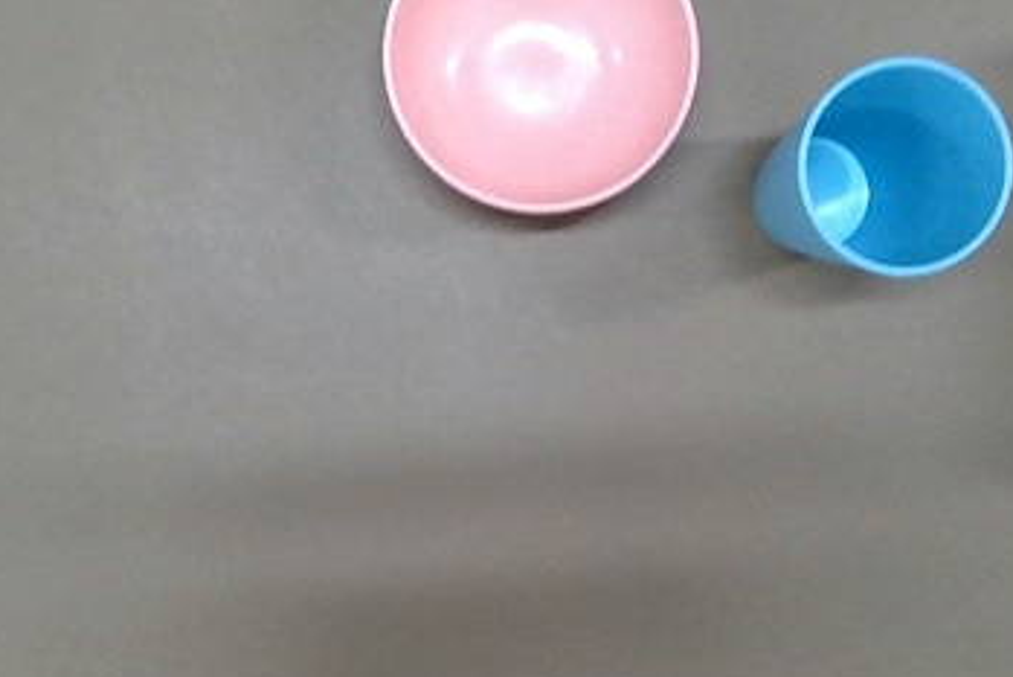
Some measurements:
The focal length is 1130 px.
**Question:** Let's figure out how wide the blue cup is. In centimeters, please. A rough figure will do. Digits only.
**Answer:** 9

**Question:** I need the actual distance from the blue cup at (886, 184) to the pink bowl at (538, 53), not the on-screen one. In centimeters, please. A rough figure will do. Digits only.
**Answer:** 17

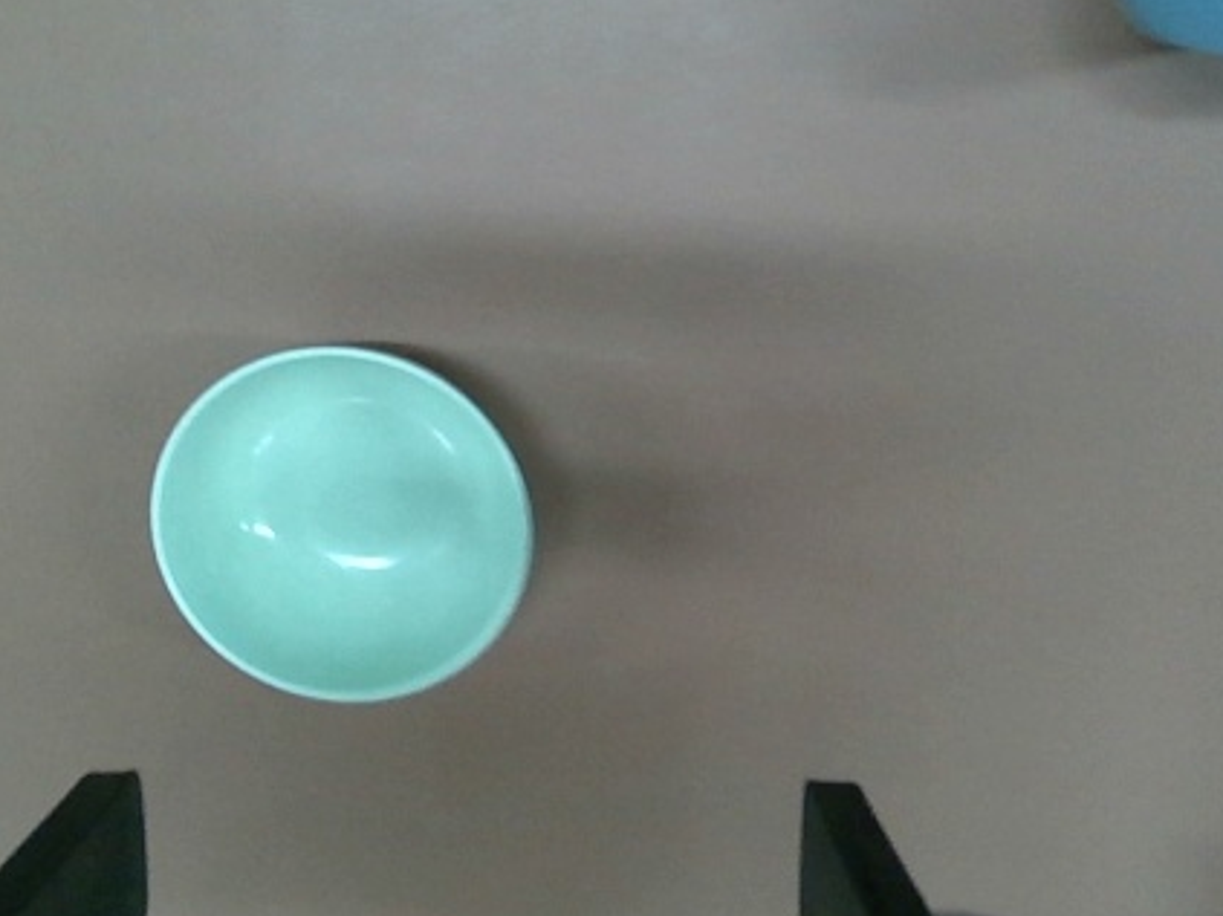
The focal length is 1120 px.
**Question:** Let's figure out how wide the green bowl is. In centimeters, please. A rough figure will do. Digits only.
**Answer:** 14

